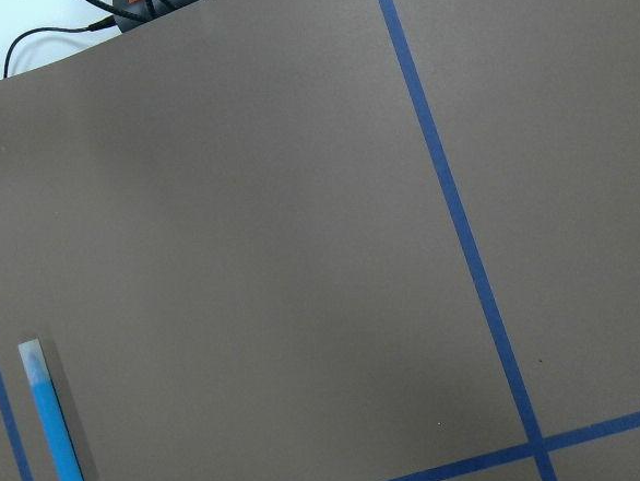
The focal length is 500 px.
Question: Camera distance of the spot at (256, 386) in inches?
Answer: about 15.4 inches

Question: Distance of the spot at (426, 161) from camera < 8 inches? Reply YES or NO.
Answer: NO

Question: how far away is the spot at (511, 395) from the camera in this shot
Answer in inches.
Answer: about 14.4 inches

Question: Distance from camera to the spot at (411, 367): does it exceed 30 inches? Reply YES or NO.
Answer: NO

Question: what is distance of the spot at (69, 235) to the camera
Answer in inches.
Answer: about 16.3 inches

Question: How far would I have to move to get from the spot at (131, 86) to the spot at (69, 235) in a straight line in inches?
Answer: about 5.2 inches

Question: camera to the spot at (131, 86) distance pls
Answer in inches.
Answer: about 16.1 inches

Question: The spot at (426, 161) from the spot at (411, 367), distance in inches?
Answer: about 6.1 inches

